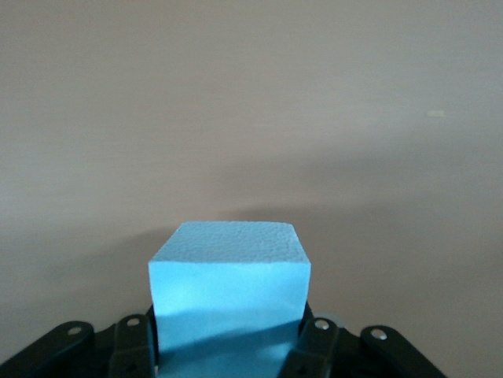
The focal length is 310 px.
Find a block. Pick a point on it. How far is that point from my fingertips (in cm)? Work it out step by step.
Where the fingertips would meet: at (234, 307), depth ≈ 16.4 cm
Block: at (229, 281), depth ≈ 10.9 cm
Forward = object depth - fingertip depth = 10.9 - 16.4 = -5.5 cm
Right of the fingertips ≈ 0.2 cm
Down from the fingertips ≈ -3.0 cm
Total distance = sqrt(forward^2 + right^2 + down^2) = sqrt((-5.5)^2 + 0.2^2 + (-3.0)^2) = 6.3 cm
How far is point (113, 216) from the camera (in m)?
0.211
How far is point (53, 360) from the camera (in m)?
0.092
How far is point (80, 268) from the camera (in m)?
0.209
